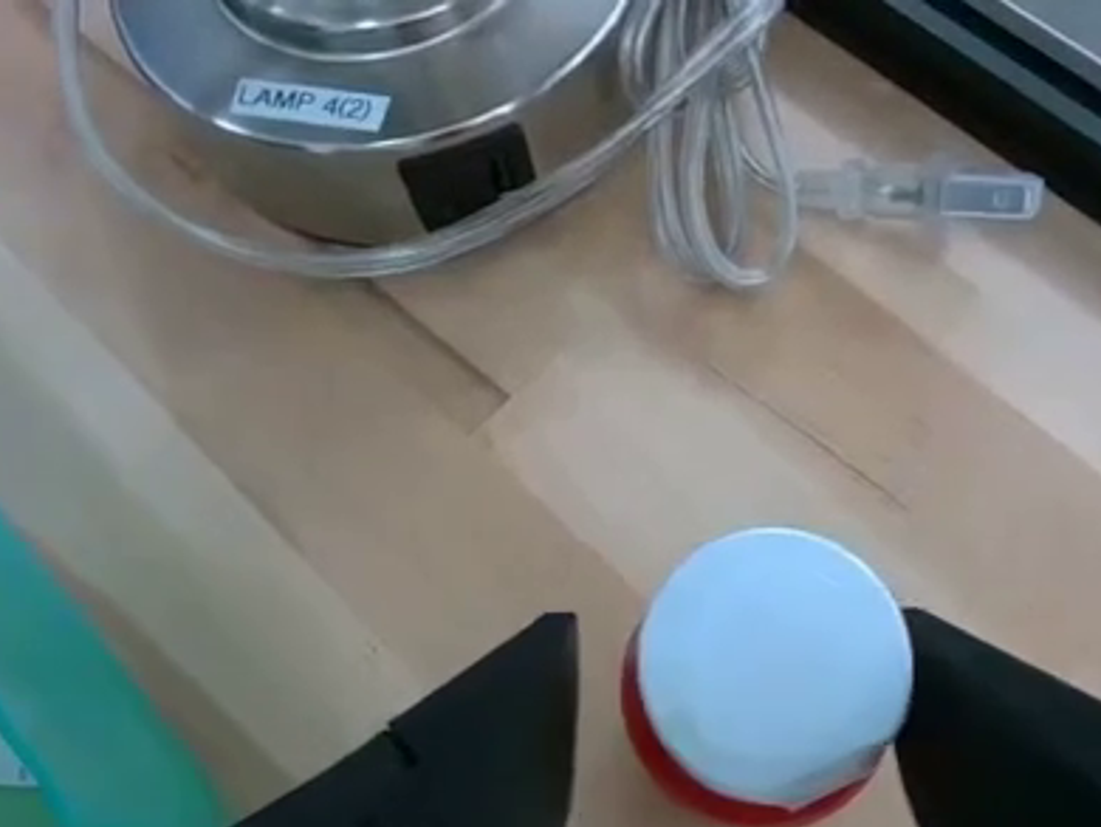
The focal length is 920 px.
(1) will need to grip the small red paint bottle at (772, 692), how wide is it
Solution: Maybe 2.6 cm.
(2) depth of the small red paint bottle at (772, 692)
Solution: 8.7 cm, roughly.
